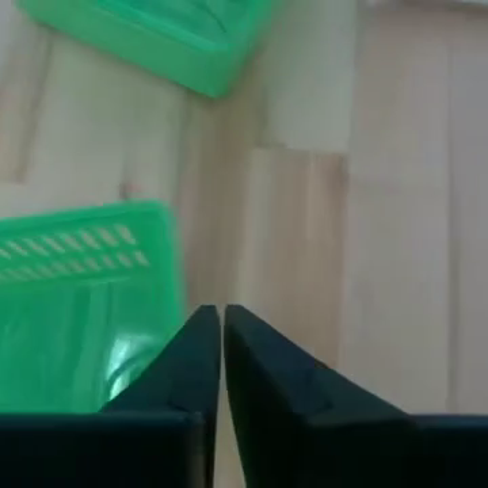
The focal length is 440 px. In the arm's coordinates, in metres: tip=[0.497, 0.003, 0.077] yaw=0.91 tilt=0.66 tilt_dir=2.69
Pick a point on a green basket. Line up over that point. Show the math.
Green basket: pixel (8, 316)
Where the gripper would land: (242, 347)
Gap right in the image: about -0.106 m
Gap up in the image: about 0.015 m
Image right, in the arm's axes = (cos(yaw), sin(yaw)) = (cos(0.91), sin(0.91)) = (0.614, 0.790)
Image up, in the arm's axes = (-sin(yaw), cos(yaw)) = (-0.790, 0.614)
Move = gap right * image right + gap up * image up = -0.106 * (0.614, 0.790) + 0.015 * (-0.790, 0.614) = (-0.077, -0.075) m
Goal = tip + move = (0.497, 0.003) + (-0.077, -0.075) = (0.420, -0.072) m
Length of the move = sqrt((-0.077)^2 + (-0.075)^2) = 0.107 m
Lined up to begin with (within 0.02 m)? 0.107 >= 0.02, so no
